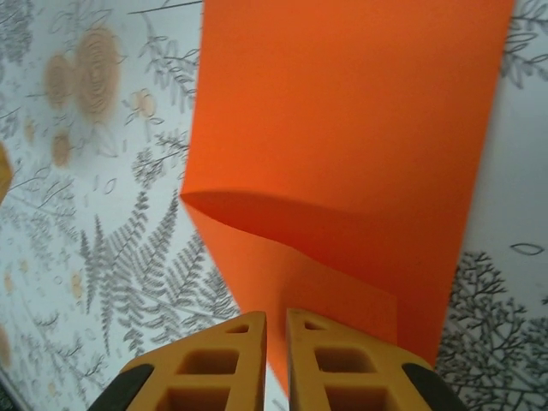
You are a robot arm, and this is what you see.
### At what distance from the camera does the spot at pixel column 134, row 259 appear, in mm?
About 163 mm.

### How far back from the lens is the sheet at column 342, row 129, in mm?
About 95 mm.

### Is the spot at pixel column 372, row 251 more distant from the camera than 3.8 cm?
Yes.

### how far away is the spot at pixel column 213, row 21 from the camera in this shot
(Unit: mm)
About 121 mm.

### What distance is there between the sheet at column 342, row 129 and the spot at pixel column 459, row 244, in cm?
About 4.2 cm.

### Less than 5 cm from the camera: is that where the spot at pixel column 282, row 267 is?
No.

